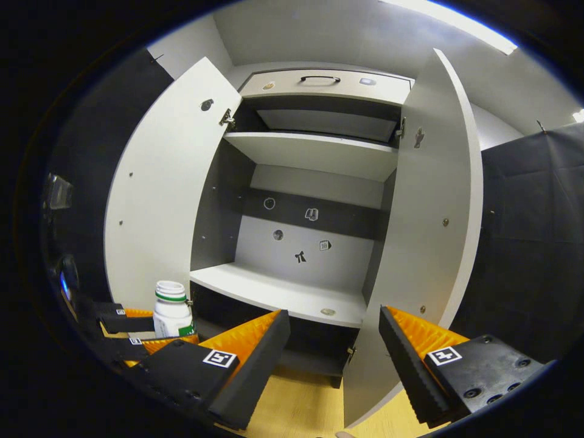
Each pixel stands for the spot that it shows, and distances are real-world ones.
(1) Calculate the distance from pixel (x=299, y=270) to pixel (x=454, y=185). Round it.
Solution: About 0.61 m, straight-line.
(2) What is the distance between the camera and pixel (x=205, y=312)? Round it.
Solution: 0.57 m or so.
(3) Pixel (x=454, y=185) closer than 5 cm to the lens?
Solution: no
